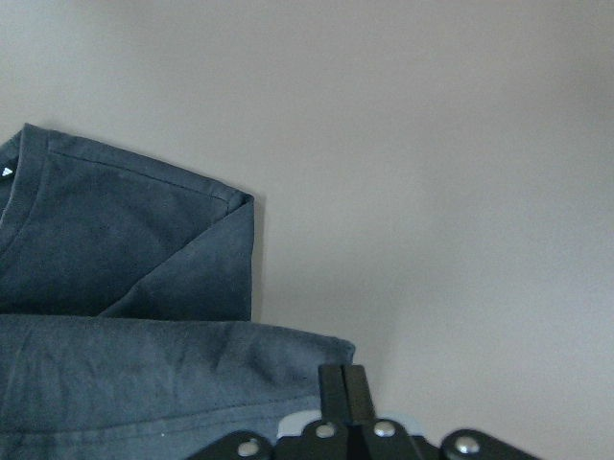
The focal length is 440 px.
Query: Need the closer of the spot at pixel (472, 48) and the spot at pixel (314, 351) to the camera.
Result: the spot at pixel (314, 351)
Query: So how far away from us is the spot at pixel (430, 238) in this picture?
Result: It's roughly 28.5 cm from the lens.
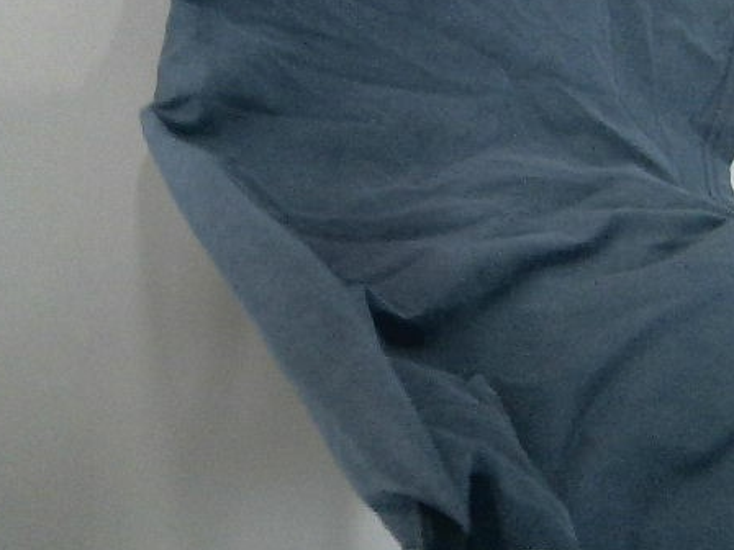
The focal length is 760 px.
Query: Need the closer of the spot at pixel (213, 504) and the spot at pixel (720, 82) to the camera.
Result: the spot at pixel (213, 504)
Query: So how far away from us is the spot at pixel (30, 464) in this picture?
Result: It's roughly 24.5 cm from the lens.
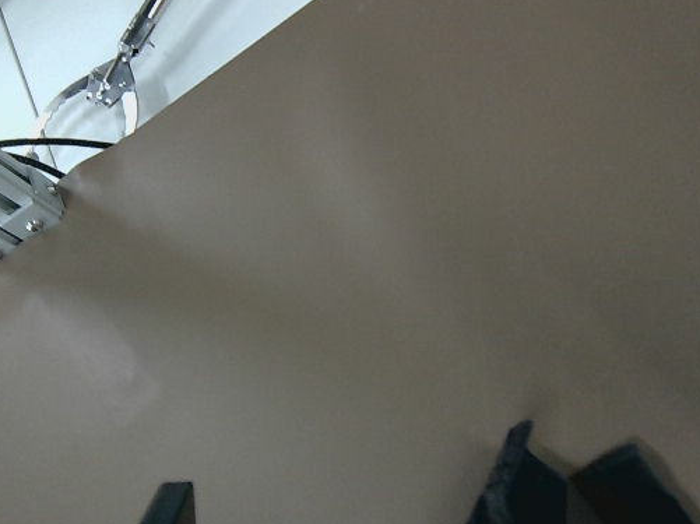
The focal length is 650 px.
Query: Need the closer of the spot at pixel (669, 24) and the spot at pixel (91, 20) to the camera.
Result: the spot at pixel (669, 24)
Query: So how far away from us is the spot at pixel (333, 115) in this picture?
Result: It's roughly 34.8 cm from the lens.
